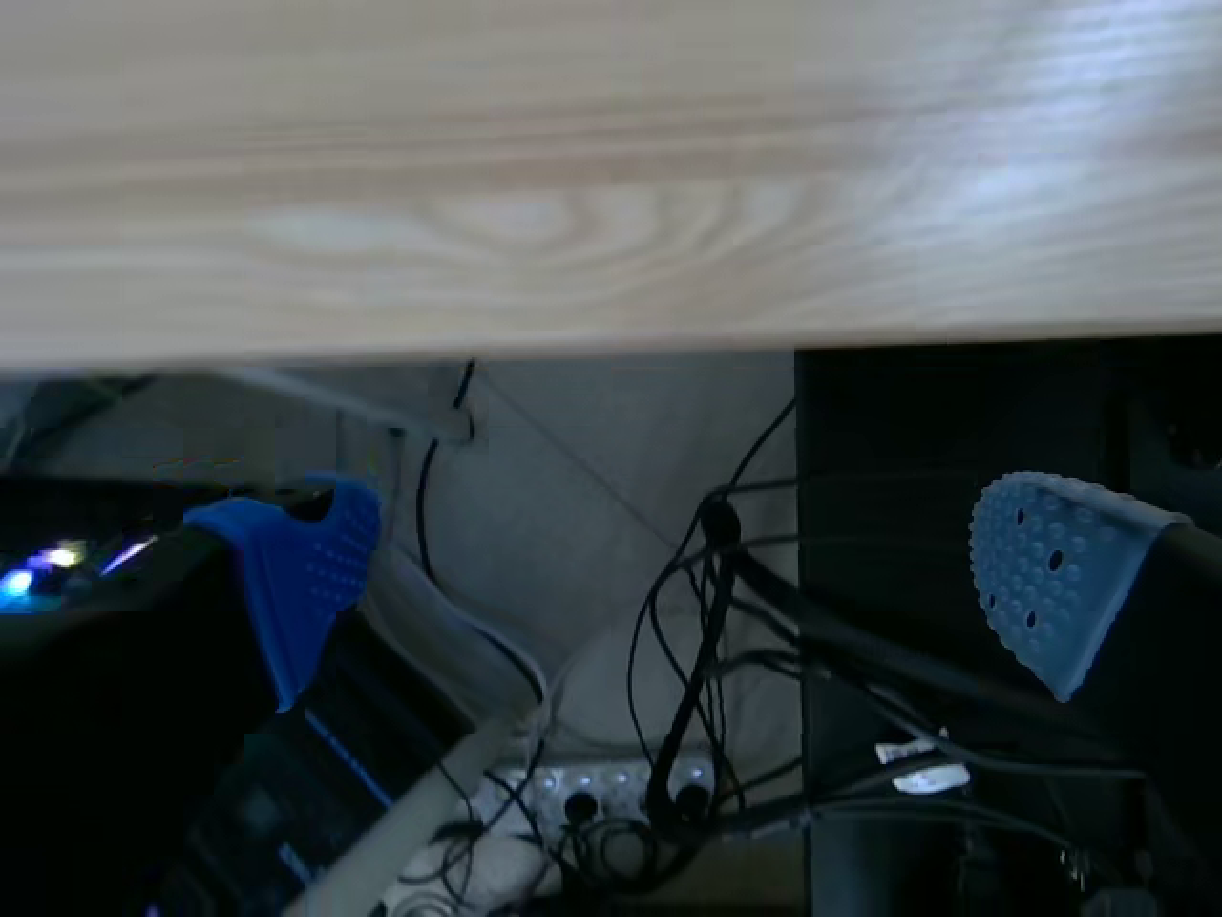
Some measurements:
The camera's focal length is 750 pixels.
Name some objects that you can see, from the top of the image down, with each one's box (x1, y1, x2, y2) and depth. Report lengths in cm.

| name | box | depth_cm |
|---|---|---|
| white cable | [386, 544, 554, 747] | 92.3 |
| black cable | [729, 596, 798, 646] | 41.7 |
| black cable | [832, 669, 1146, 779] | 32.7 |
| white power strip | [472, 751, 716, 846] | 85.5 |
| black cable | [821, 751, 953, 799] | 36.3 |
| black cable | [810, 795, 1079, 850] | 36.4 |
| black cable | [565, 820, 697, 896] | 85.8 |

